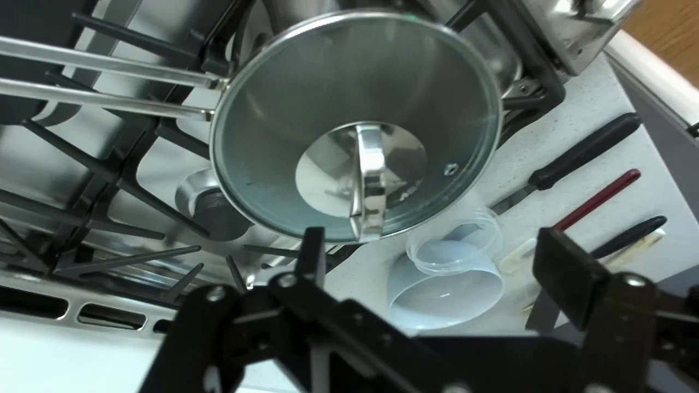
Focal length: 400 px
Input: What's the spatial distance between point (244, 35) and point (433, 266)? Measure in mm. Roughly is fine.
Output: Just about 365 millimeters.
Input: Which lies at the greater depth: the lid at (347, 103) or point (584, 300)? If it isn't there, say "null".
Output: The lid at (347, 103), it's more distant.
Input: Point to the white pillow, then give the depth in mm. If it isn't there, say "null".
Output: null
